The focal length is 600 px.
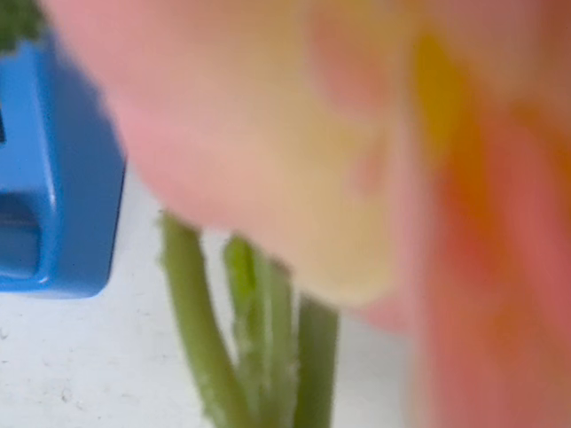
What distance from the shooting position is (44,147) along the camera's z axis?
16.2 centimetres

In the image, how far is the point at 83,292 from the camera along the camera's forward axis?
0.183m

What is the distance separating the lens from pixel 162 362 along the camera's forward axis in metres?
0.179

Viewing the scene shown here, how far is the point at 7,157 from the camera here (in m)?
0.166
